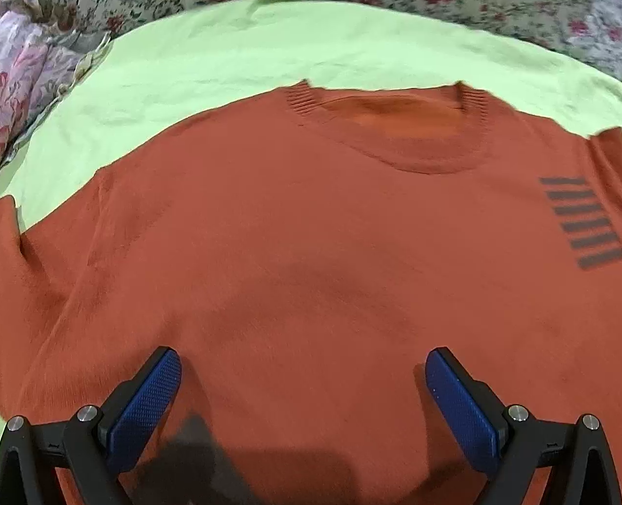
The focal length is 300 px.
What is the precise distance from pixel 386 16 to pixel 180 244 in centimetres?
34.0

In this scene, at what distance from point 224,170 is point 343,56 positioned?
0.187m

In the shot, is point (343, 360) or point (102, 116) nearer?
point (343, 360)

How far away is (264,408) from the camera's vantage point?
0.110 metres

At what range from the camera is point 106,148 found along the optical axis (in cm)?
19.6

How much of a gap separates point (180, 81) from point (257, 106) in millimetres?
118

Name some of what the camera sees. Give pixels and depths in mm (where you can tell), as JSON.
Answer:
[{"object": "lime green sheet", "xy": [211, 58], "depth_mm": 252}, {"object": "orange knit sweater", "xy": [333, 236]}]

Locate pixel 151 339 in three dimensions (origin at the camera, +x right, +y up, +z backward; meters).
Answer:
(-0.074, -0.041, -0.122)

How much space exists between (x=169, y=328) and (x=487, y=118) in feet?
0.826

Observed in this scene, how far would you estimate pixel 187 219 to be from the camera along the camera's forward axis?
15.3 cm

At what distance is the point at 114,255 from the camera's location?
0.146m

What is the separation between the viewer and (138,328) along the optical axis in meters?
0.124

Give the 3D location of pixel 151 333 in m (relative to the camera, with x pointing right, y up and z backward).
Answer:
(-0.075, -0.038, -0.123)

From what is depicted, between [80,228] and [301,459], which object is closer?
[301,459]

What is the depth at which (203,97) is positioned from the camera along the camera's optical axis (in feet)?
0.772

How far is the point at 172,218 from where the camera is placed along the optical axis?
0.155 meters

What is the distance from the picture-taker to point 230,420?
0.353ft
